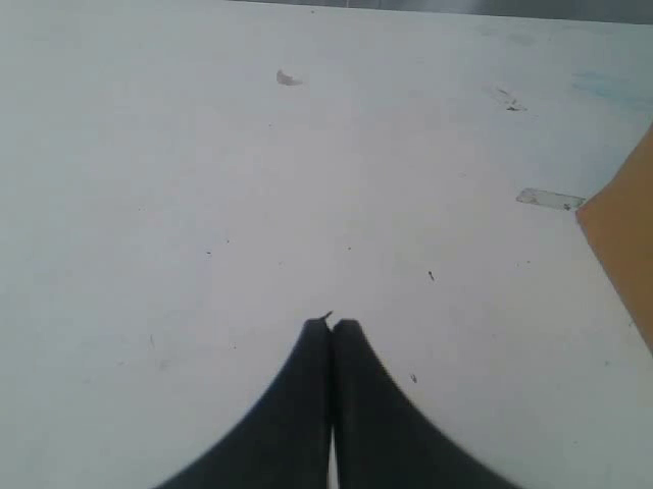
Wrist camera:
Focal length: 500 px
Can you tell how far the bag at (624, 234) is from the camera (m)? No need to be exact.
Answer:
0.31 meters.
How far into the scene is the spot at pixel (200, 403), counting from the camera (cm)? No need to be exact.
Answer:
The depth is 24 centimeters.
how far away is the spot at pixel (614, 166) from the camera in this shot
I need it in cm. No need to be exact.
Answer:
Depth: 43 centimeters.
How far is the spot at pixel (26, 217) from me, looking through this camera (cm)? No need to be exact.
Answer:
It's 32 centimeters away.
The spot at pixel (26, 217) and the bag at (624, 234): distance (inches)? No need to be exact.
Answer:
They're about 15 inches apart.
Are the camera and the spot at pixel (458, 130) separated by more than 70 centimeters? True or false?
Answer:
False.
